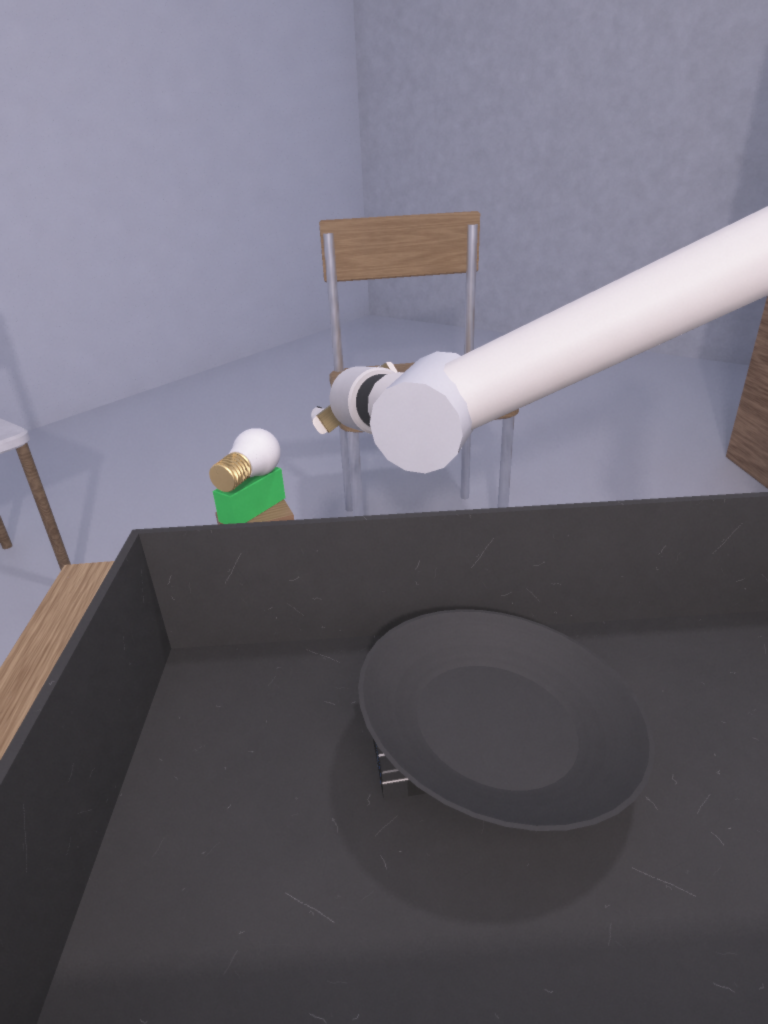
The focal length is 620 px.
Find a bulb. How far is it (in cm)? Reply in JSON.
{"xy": [246, 459], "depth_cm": 51.9}
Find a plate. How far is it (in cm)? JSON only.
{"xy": [506, 720], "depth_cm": 41.6}
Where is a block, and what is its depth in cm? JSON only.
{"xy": [250, 498], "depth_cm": 54.5}
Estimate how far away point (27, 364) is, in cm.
264.4
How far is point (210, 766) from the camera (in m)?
0.431
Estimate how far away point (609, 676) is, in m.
0.439
